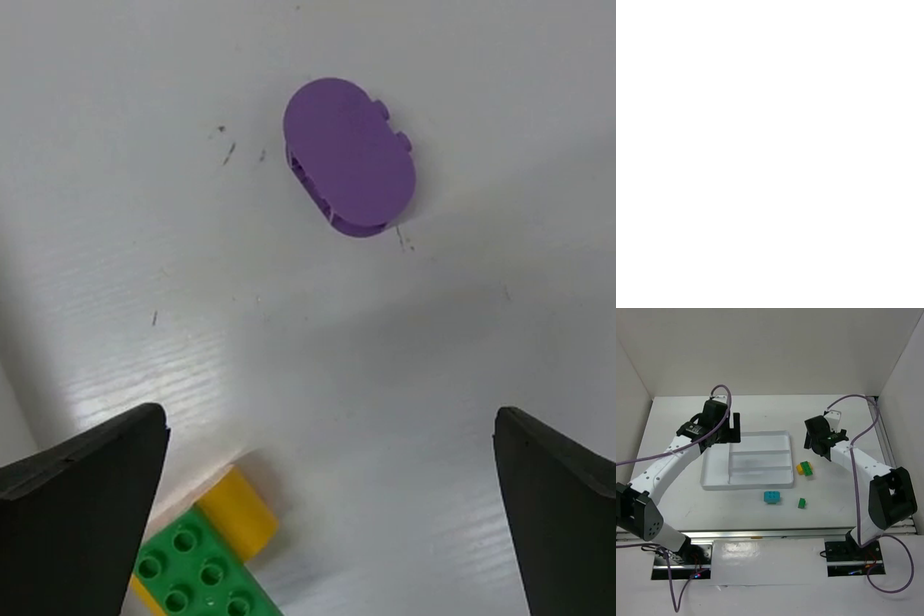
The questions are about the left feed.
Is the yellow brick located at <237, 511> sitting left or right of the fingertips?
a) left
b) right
a)
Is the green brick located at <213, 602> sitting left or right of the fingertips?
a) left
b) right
a)
